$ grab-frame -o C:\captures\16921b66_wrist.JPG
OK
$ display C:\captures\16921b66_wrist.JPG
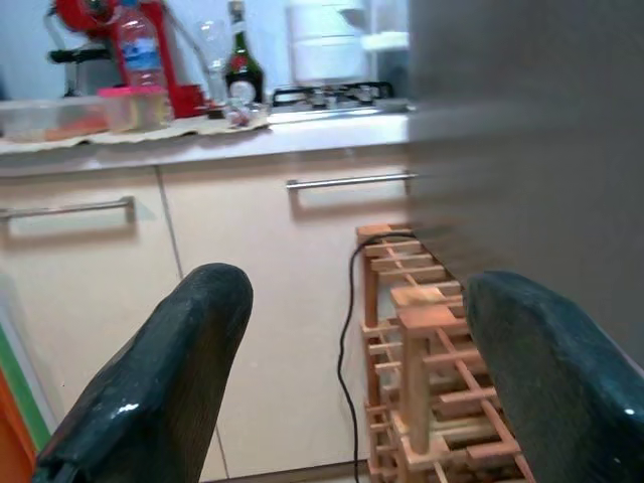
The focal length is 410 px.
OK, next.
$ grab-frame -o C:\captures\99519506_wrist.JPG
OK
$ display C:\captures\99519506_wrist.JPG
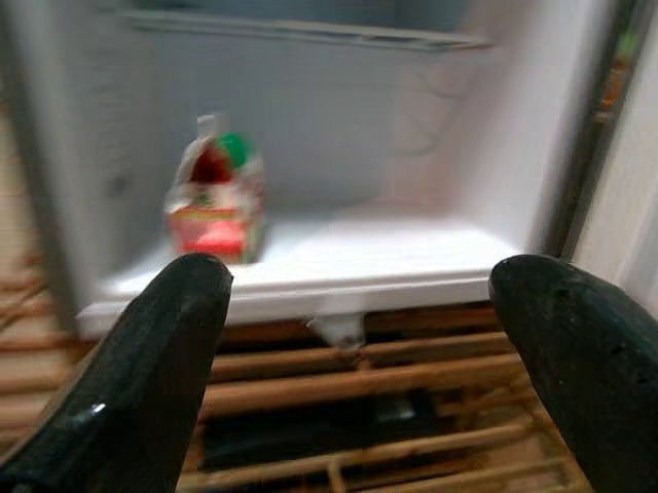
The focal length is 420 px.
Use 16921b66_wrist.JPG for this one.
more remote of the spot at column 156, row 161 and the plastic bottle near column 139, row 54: the plastic bottle near column 139, row 54
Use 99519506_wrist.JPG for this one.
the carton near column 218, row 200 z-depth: 302mm
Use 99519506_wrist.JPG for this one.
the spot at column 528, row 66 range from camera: 339mm
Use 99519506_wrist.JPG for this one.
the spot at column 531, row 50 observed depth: 335mm
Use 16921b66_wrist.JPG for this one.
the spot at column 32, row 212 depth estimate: 597mm
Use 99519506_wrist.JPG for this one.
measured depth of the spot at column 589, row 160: 309mm
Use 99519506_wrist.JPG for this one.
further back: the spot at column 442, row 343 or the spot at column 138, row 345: the spot at column 442, row 343
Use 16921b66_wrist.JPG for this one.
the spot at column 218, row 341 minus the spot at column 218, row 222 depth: -562mm
